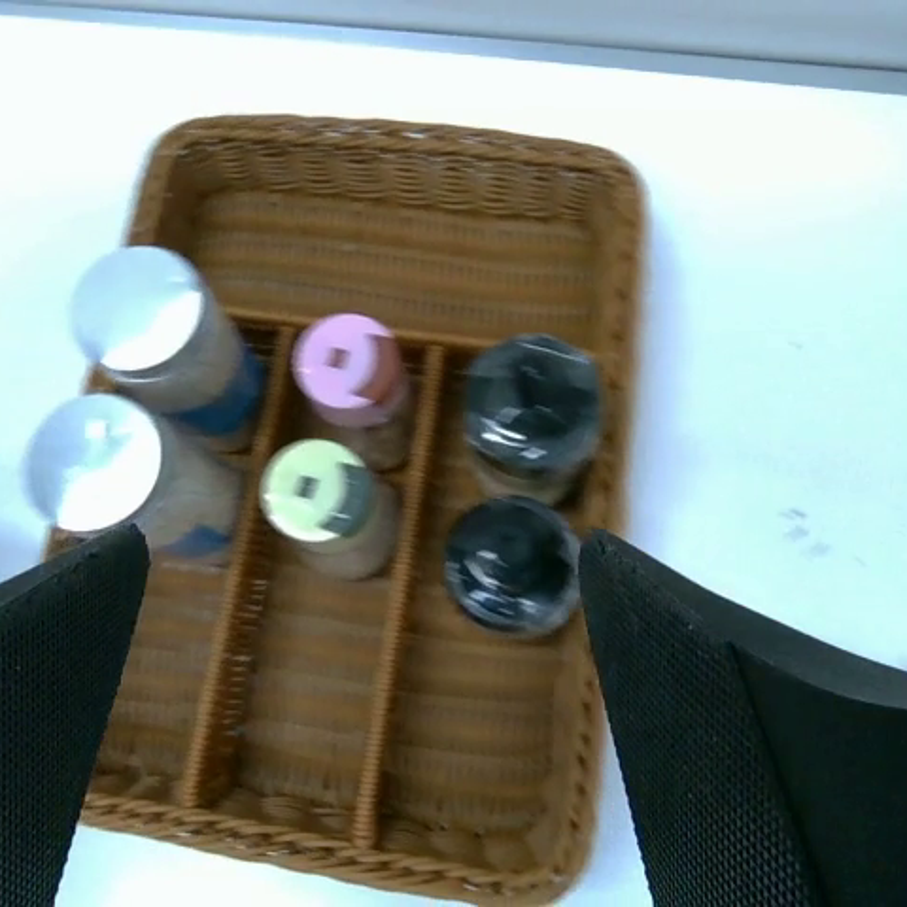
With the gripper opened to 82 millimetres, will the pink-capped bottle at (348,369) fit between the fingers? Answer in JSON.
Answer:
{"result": true}
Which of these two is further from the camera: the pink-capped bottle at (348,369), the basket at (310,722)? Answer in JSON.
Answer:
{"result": "basket"}
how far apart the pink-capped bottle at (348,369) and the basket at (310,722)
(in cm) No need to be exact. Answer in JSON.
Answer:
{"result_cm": 20}
